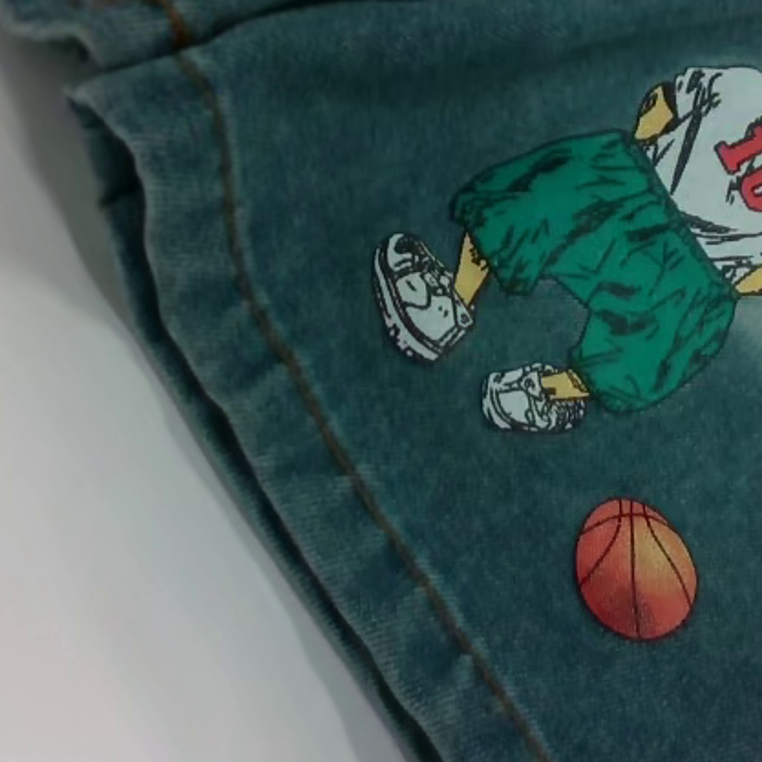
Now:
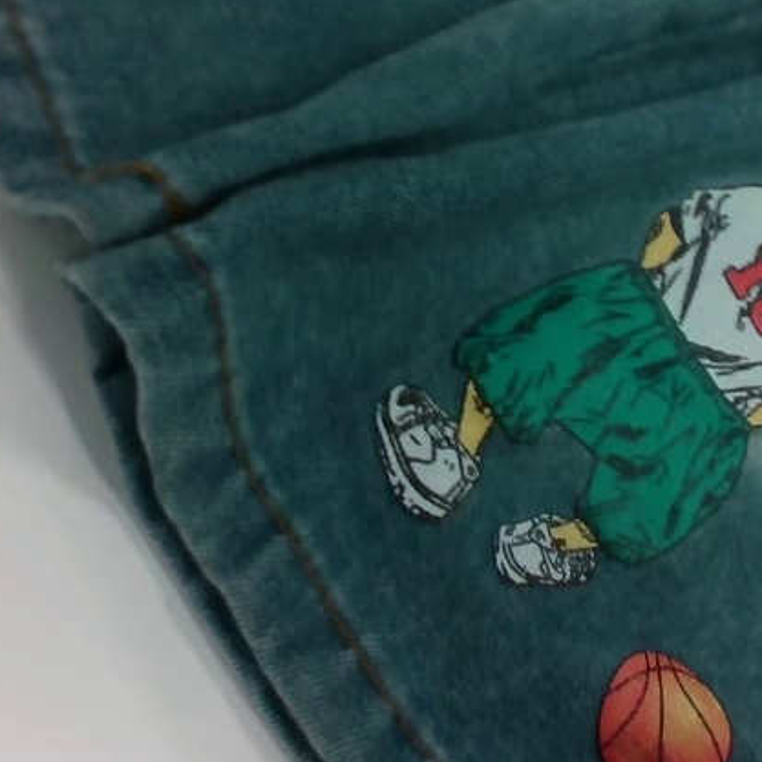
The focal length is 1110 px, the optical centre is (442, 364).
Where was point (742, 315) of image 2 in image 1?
[732, 188]
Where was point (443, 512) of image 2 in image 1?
[435, 356]
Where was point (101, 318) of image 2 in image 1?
[108, 138]
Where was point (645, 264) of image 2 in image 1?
[639, 134]
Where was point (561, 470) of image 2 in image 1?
[554, 322]
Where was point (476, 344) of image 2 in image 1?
[472, 199]
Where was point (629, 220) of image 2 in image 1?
[623, 92]
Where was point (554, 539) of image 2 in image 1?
[544, 388]
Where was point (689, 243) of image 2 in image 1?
[681, 118]
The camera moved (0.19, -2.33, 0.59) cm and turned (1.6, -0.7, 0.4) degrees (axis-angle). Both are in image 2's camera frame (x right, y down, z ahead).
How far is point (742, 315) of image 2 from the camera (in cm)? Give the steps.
Match in image 1: (732, 188)
Lens distortion: small
Without the rotation = (732, 188) rotated by (-1.6, 0.7, -0.4) degrees = (744, 217)
Disparity in y = 217 - 315 = -98 px
Pixels from centre = 217 - 364 = -147 px
Depth = (focal length * move down - pixels from centre * move ahead) / disparity = (1110 * (-2.33) - (-147) * 0.59) / (-98) = (-2586.3 - (-86.73)) / (-98) = -2499.57 / (-98) = 25.5 cm
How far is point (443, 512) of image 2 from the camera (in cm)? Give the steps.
Match in image 1: (435, 356)
Lens distortion: small
Without the rotation = (435, 356) rotated by (-1.6, 0.7, -0.4) degrees = (449, 387)
Disparity in y = 387 - 512 = -125 px
Pixels from centre = 387 - 364 = 23 px
Depth = (focal length * move down - pixels from centre * move ahead) / disparity = (1110 * (-2.33) - 23 * 0.59) / (-125) = (-2586.3 - 13.57) / (-125) = -2599.87 / (-125) = 20.8 cm
